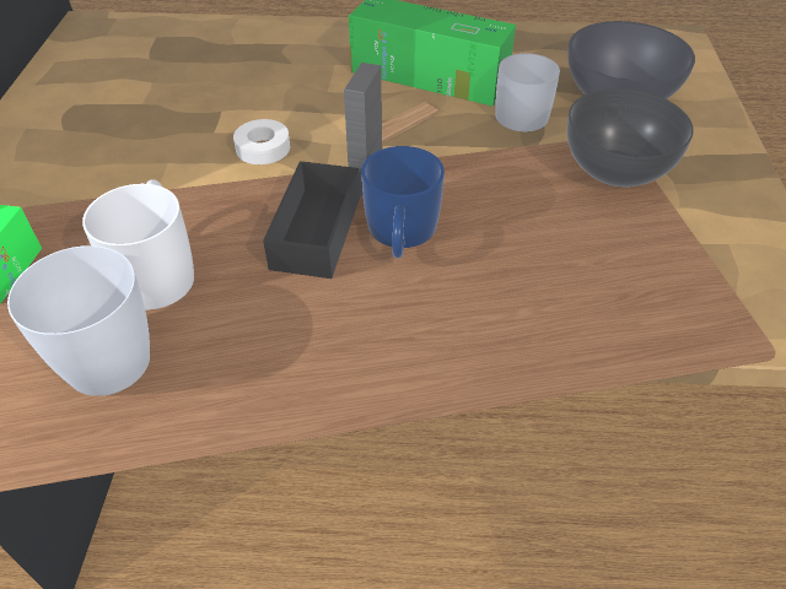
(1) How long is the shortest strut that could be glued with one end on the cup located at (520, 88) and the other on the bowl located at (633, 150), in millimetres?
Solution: 45
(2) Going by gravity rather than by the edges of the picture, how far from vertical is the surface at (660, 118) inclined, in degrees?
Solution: 13
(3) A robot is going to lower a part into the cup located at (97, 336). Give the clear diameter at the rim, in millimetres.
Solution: 92
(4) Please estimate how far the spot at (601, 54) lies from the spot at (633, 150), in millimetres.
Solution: 188
